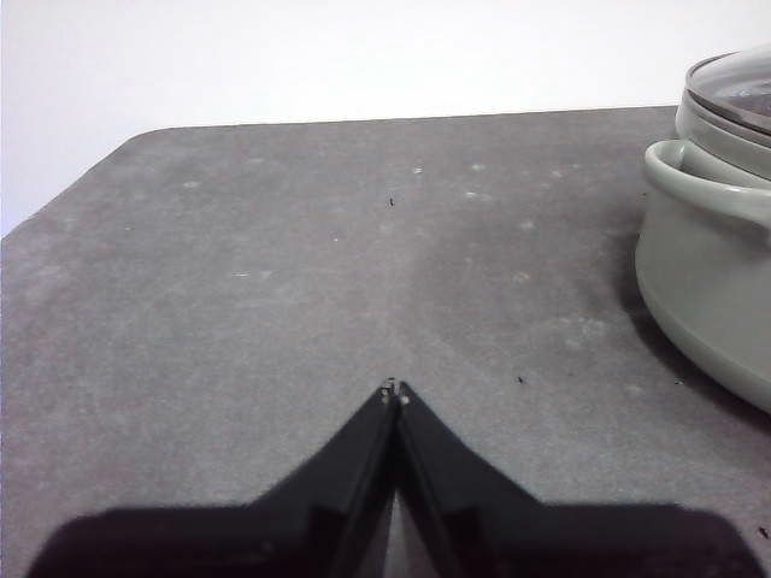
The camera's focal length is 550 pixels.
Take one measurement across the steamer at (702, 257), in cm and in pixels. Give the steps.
Physical size ≈ 17.7 cm
Opposite edges: (702, 60), (702, 370)
Size in pixels = 370 - 60 = 310 px
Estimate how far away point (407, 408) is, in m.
0.113
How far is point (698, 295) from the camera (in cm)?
26.9
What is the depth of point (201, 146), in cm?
68.7
